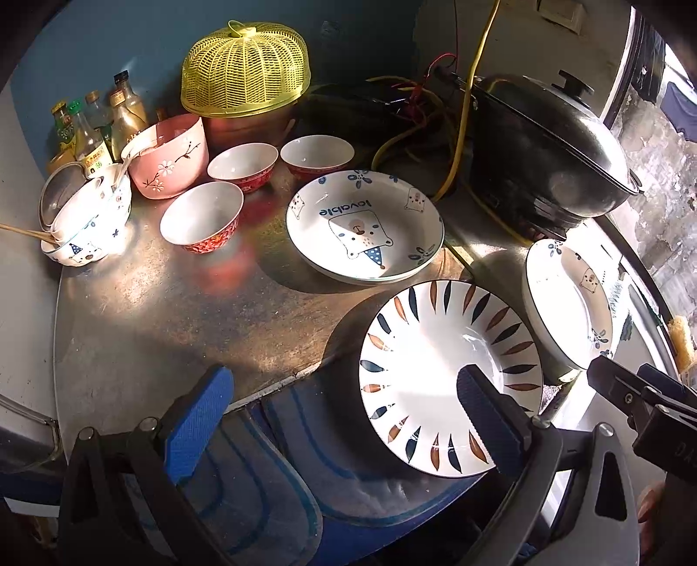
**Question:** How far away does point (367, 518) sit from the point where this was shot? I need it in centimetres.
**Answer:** It's 16.8 cm away.

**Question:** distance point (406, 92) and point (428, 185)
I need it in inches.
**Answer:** 6.8 in

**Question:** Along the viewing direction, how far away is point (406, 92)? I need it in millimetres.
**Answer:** Somewhere near 353 mm.

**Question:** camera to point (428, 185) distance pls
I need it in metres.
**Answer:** 0.380 m.

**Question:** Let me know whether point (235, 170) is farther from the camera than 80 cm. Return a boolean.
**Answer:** False

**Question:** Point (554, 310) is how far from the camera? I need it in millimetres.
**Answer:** Estimated at 260 mm.

